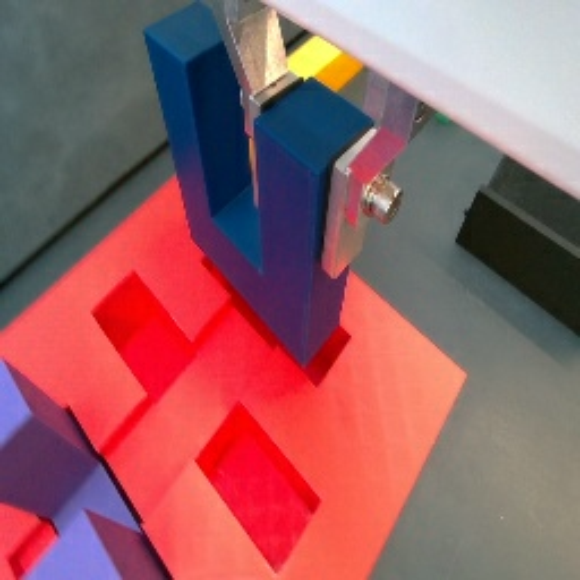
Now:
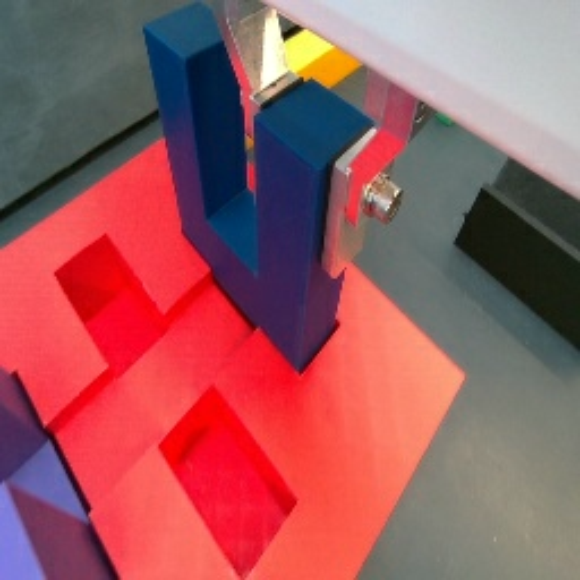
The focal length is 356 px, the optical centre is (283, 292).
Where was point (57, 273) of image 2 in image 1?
[94, 311]
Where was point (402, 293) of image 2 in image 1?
[407, 295]
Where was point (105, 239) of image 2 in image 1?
[133, 275]
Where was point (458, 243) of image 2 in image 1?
[460, 241]
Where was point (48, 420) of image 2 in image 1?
[99, 446]
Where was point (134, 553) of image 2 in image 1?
[183, 556]
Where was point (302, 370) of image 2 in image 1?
[318, 382]
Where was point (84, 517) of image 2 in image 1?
[138, 528]
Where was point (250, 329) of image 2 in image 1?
[269, 347]
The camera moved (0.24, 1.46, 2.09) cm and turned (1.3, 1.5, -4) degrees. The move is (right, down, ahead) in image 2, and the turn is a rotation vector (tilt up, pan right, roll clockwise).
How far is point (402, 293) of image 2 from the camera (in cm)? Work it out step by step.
Match in image 1: (407, 295)
Lens distortion: small
Corrected for the turn = (407, 295) rotated by (-1.3, -1.5, 4) degrees = (396, 311)
Parallax in y = 311 - 293 = 18 px
Pixels from centre = 311 - 292 = 19 px
Depth = (focal length * move down - pixels from centre * move ahead) / parallax = (356 * 1.46 - 19 * 2.09) / 18 = (519.76 - 39.71) / 18 = 480.05 / 18 = 26.7 cm
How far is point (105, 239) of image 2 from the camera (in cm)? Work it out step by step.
Match in image 1: (133, 275)
Lens distortion: small, but non-square pixels can throw off triangulation
Depth by eye: about 22.1 cm
